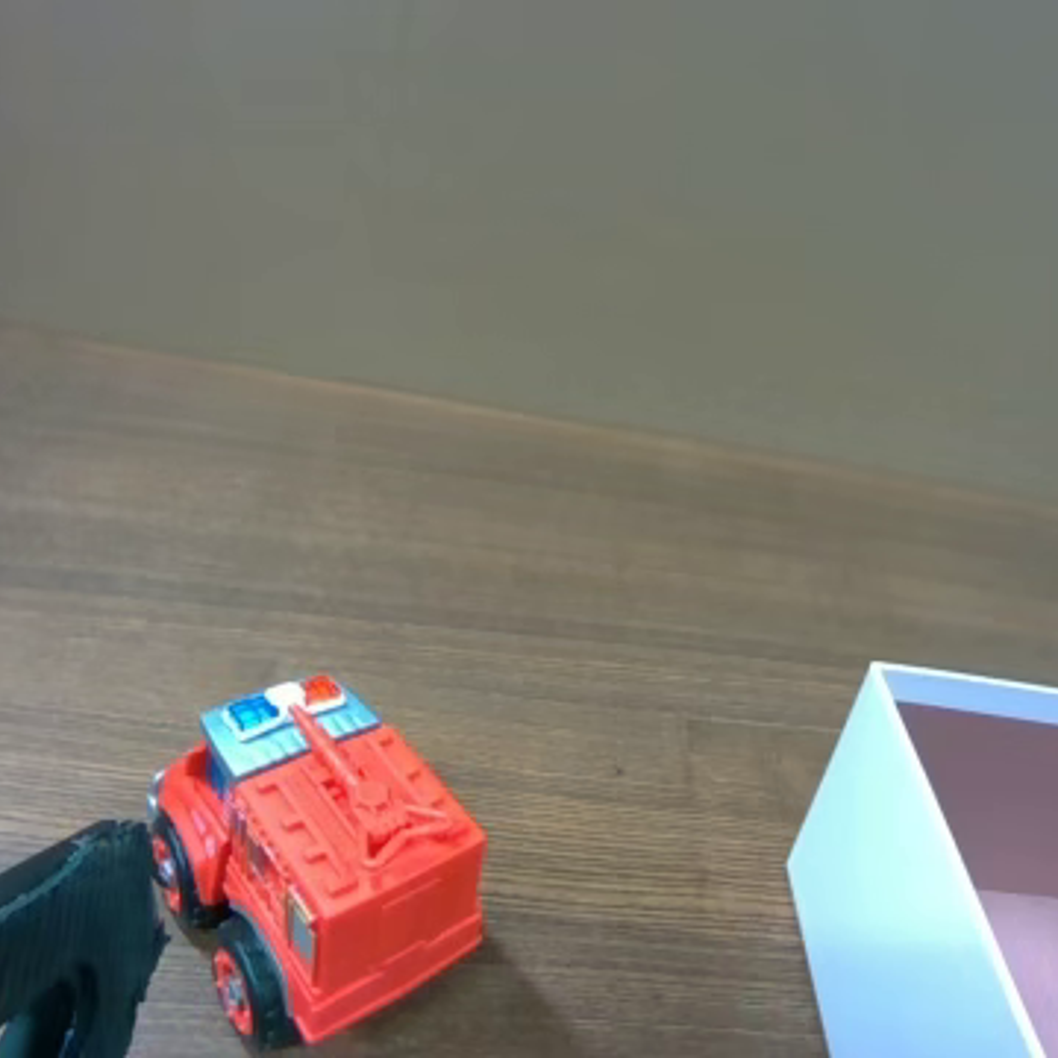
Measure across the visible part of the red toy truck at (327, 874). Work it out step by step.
Actual span ≈ 7.7 cm
Opposite edges: (234, 704), (395, 997)
Apparent span = √((395 − 234)² + (997 − 704)²) = 334 px
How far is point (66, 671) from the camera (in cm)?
34.2
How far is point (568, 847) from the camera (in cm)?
32.0
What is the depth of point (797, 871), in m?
0.32
